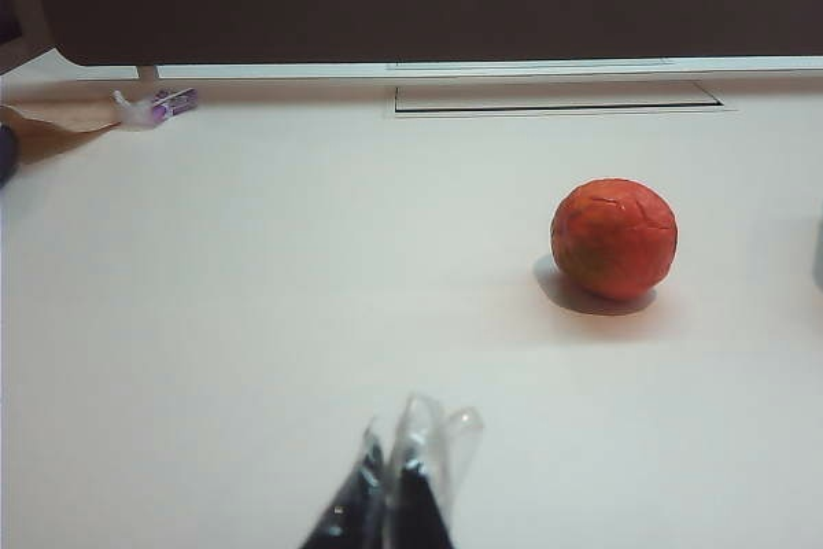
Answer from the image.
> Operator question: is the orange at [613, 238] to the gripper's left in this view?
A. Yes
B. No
B
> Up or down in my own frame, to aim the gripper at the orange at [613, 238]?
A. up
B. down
B
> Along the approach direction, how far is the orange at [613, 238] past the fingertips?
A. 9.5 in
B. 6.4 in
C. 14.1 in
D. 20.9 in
A
